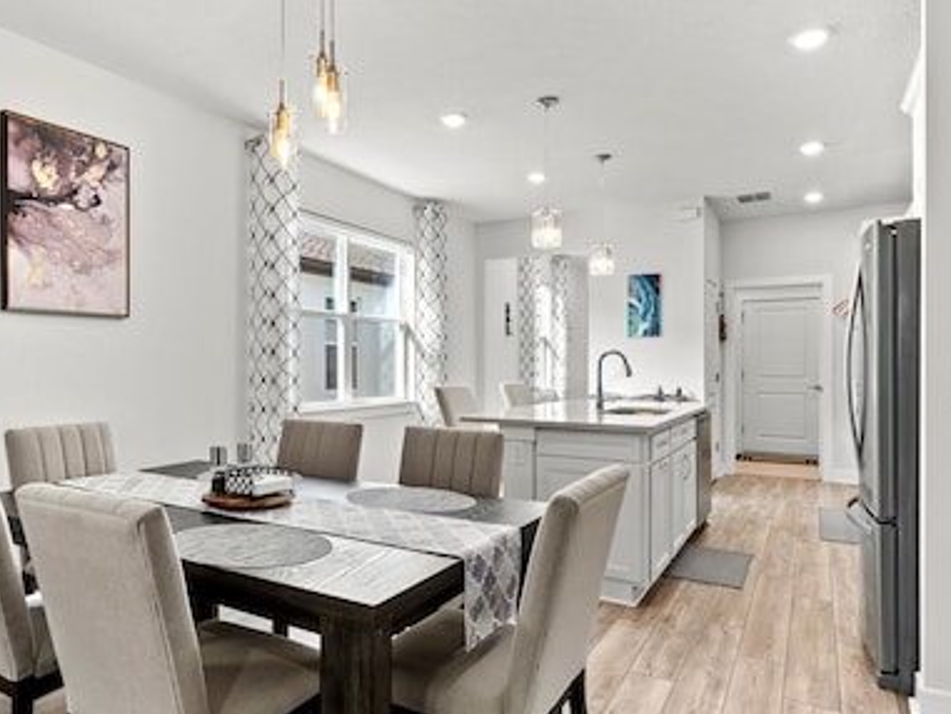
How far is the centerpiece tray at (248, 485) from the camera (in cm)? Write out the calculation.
Endpoints: (203, 495), (295, 491)
True size ≈ 28.5 cm
Size in pixels = √((295 - 203)² + (495 - 491)²) = 92 px
Focal length ≈ 710 px
Distance = focal length × true size / size in pixels = 710 × 28.5 / 92 = 219.9 cm
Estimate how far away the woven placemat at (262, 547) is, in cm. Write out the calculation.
Endpoints: (176, 544), (332, 545)
True size ≈ 38.6 cm
Size in pixels = √((332 - 176)² + (545 - 544)²) = 156 px
Distance = focal length × true size / size in pixels = 710 × 38.6 / 156 = 175.7 cm
